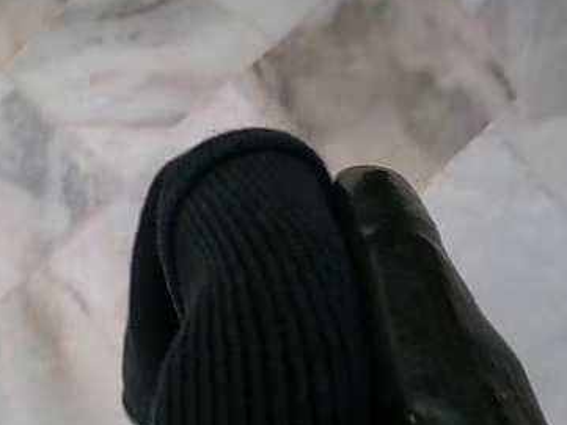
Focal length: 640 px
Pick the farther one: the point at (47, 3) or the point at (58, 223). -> point at (47, 3)
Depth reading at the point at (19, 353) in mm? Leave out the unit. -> 748
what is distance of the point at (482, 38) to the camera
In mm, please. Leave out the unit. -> 925
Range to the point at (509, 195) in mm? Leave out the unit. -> 814
